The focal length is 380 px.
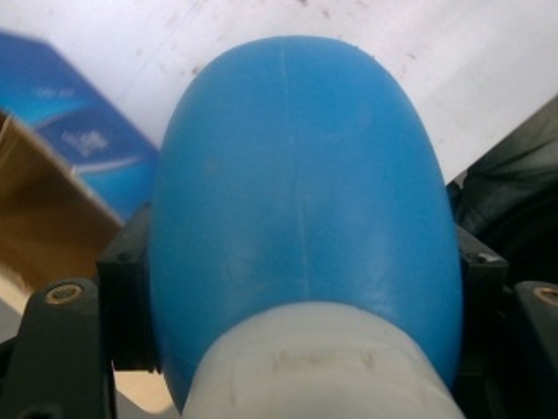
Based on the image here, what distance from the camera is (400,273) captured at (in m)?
0.07

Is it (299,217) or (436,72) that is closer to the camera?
(299,217)

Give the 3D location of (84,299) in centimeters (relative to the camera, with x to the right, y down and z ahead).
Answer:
(-3.7, 1.7, 6.8)

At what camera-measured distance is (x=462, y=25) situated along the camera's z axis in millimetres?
354

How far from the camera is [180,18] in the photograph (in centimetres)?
34.8

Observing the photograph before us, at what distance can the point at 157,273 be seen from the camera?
0.241ft

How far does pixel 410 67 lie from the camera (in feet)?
1.19

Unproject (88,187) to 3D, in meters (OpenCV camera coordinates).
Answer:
(-0.123, -0.014, 0.233)

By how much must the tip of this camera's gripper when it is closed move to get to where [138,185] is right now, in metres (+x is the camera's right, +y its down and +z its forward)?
(-0.111, -0.026, 0.178)

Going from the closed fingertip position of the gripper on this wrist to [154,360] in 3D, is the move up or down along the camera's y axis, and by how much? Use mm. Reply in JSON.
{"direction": "down", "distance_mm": 25}

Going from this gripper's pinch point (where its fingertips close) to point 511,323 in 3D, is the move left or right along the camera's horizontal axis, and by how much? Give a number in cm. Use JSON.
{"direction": "right", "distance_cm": 4.4}

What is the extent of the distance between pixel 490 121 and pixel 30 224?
429 mm

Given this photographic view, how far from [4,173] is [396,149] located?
0.918ft

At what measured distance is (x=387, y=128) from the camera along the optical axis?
0.261 feet

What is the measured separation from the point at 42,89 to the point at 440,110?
35.0 cm

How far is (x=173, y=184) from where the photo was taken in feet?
0.25

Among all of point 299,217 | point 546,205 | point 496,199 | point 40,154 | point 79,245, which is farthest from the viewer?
point 496,199

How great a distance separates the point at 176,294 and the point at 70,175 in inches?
7.80

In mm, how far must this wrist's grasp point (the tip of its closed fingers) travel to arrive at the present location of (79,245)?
282

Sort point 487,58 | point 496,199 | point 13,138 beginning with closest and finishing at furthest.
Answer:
point 13,138
point 487,58
point 496,199

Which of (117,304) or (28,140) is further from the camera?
(28,140)

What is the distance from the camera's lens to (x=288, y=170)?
71 millimetres

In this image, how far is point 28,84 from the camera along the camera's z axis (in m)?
0.26

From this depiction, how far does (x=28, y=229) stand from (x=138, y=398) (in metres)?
0.32

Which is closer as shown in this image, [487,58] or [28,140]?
[28,140]

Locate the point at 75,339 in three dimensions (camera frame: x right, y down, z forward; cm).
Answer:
(-3.3, 2.1, 5.8)

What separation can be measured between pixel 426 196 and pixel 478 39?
35.2 centimetres
